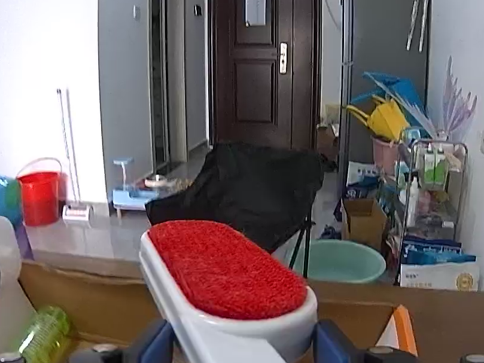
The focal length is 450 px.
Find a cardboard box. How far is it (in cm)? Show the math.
Location: (363, 217)
Opposite edges: (342, 226), (386, 226)
Size in the image = 386 - 342 = 44 px
True size ~ 21.4 cm
Depth = focal length * true size / size in the image = 450 * 21.4 / 44 = 218.9 cm
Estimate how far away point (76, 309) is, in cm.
34.9
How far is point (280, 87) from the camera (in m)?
4.433
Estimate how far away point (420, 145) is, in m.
1.701
